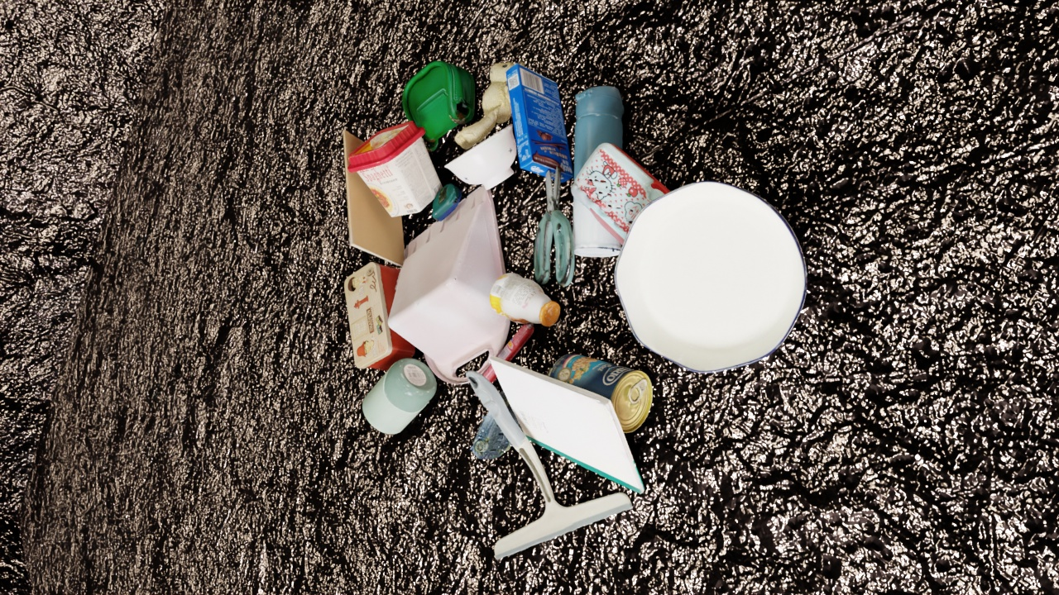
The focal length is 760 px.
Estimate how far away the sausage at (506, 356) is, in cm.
110.1
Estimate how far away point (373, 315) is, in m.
1.238
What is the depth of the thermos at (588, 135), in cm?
98.2
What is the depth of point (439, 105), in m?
1.220
